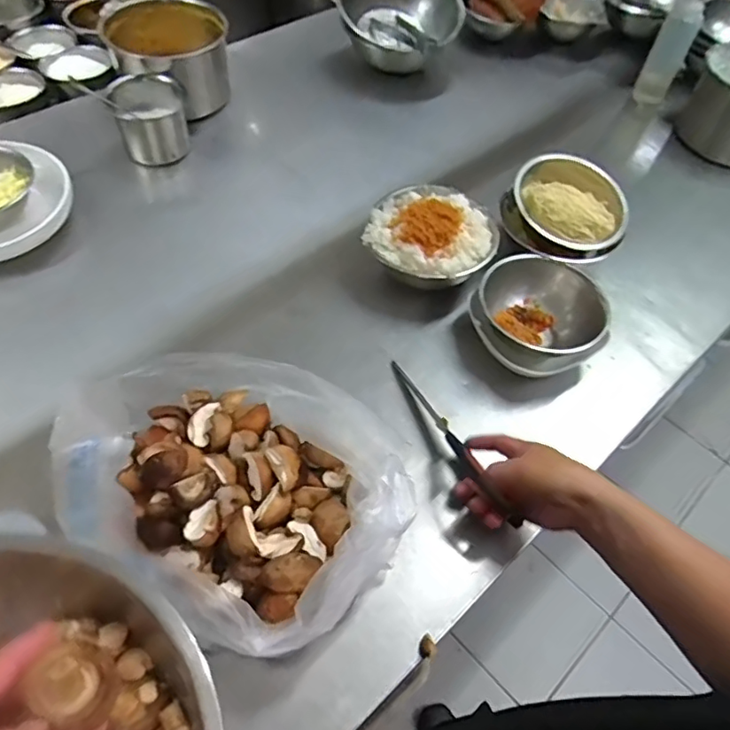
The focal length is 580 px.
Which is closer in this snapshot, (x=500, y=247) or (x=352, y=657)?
(x=352, y=657)

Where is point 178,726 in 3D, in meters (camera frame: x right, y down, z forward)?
(-0.122, 0.237, 0.379)

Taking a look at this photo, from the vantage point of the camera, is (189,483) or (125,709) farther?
(189,483)

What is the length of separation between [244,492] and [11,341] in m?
0.40

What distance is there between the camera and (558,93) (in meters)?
1.17

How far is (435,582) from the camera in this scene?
56.2 cm

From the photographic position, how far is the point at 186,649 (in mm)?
380

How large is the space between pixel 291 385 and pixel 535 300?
35.7 centimetres

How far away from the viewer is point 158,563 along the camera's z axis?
1.523 feet

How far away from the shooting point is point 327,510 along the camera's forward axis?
55.4cm

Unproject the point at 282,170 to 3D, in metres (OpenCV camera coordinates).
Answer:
(-0.131, -0.308, 0.916)

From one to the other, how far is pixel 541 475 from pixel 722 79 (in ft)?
2.93

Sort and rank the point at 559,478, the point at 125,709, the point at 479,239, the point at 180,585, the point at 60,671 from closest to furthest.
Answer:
the point at 60,671, the point at 125,709, the point at 180,585, the point at 559,478, the point at 479,239

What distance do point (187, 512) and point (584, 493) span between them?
13.84 inches

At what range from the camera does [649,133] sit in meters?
1.11

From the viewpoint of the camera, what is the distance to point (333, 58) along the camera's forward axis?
1068 mm

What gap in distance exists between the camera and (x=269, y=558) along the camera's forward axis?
0.51 m

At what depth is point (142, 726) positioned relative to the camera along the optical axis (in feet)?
1.26

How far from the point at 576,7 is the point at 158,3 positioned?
2.768 feet

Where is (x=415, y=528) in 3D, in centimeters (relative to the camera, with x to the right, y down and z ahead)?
(5.1, 16.4, 58.0)

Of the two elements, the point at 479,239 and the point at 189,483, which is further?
the point at 479,239

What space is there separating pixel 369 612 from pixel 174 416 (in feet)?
0.94

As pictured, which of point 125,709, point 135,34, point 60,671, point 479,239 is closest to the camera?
point 60,671
